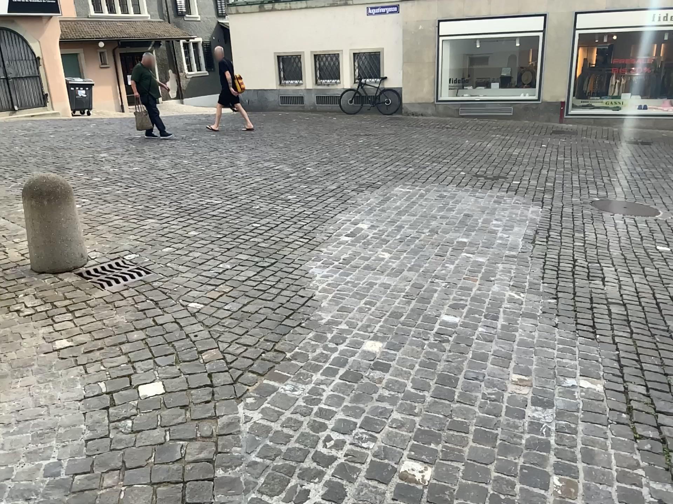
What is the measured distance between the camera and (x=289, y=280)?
3963 millimetres

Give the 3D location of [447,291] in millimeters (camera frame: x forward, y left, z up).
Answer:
(3920, -811, -273)

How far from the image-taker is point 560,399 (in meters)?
2.65

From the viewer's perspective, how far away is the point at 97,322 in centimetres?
328

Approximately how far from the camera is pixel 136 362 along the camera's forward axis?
9.33 feet

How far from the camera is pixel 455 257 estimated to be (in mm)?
4637

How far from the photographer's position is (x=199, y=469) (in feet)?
6.90

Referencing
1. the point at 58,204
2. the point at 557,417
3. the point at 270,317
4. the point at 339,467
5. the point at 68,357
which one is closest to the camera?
the point at 339,467

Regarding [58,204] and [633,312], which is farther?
[58,204]

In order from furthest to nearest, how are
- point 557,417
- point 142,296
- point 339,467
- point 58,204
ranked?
point 58,204 → point 142,296 → point 557,417 → point 339,467

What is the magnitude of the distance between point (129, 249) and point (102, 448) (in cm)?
259

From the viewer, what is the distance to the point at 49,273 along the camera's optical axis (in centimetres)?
411

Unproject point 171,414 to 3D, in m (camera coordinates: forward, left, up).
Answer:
(2.42, 0.69, -0.70)

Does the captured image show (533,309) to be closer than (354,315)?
No

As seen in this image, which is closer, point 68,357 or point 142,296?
point 68,357

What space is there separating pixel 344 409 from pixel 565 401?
104cm

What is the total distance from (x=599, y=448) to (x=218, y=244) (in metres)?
3.28

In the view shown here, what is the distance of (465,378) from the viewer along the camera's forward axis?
2809mm

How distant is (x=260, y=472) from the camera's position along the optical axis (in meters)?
2.10

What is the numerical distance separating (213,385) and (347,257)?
208 centimetres

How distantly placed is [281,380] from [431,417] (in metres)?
0.73

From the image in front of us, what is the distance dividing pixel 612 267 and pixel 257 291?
2.94 m

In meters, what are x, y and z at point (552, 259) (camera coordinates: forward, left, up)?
(4.72, -1.86, -0.06)
